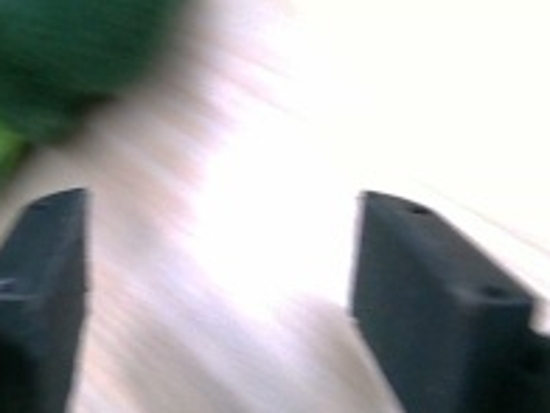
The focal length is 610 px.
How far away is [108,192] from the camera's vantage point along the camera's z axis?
13.2 centimetres

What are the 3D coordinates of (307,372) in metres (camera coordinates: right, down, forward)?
(0.005, 0.031, 0.117)

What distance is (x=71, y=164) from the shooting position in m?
0.135

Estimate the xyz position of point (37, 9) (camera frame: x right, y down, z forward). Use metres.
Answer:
(-0.047, -0.039, 0.114)

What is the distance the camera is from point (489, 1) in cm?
16.4

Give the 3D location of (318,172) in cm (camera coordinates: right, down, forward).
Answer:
(0.9, -0.7, 13.7)

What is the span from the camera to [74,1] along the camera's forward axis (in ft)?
0.385

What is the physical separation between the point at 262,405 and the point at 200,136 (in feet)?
0.199

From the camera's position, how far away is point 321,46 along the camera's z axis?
0.154 meters

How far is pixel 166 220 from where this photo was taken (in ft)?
0.425

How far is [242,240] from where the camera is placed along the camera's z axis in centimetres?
12.8

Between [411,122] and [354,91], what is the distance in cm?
1.5

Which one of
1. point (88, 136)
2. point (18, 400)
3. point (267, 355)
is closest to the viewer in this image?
point (18, 400)

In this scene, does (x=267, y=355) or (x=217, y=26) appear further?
(x=217, y=26)

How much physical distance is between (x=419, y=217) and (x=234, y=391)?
4.9 cm

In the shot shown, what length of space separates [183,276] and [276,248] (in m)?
0.020

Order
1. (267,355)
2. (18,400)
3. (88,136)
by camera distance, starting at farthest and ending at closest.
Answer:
(88,136), (267,355), (18,400)

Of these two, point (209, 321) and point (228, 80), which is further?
point (228, 80)

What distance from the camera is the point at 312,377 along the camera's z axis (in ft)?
0.382

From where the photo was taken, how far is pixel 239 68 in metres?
0.150

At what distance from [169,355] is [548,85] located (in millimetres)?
105

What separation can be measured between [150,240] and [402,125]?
0.205 ft
